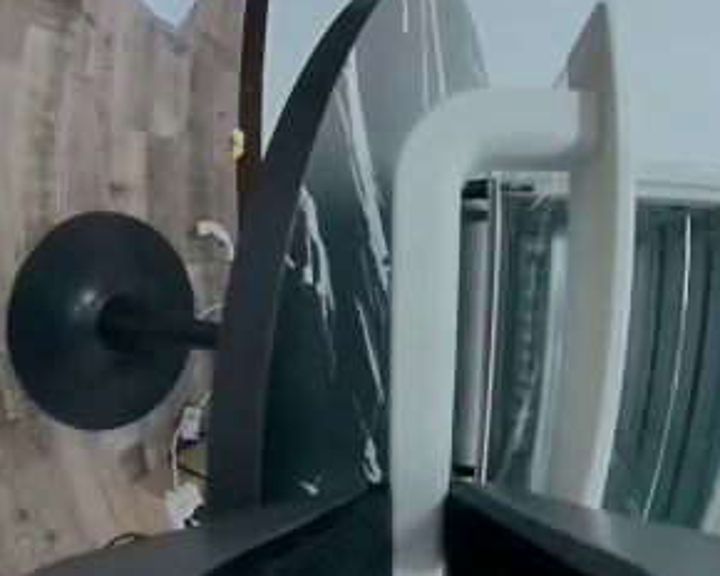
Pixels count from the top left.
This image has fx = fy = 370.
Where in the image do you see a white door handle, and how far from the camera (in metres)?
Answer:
(428,294), 0.087 meters
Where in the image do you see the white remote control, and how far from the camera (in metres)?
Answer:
There isn't a white remote control in this view.
